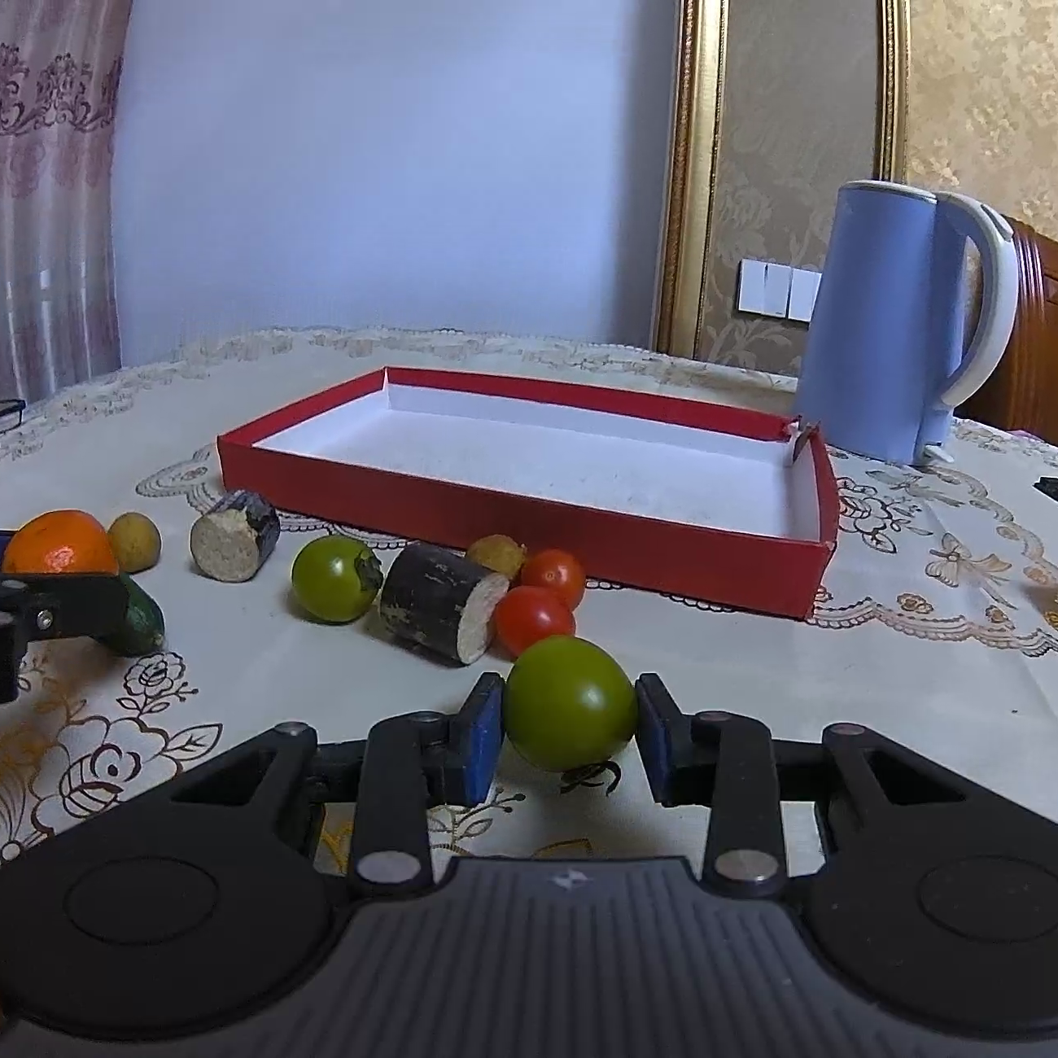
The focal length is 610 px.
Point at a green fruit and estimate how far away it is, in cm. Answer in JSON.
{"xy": [568, 699], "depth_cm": 12.7}
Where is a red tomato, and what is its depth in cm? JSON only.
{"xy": [527, 615], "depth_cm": 20.0}
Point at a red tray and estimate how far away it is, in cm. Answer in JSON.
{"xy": [667, 494], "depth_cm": 34.0}
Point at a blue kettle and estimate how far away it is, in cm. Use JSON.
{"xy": [889, 365], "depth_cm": 42.0}
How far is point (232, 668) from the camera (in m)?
0.189
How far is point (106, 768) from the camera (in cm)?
14.0
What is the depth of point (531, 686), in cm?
13.1
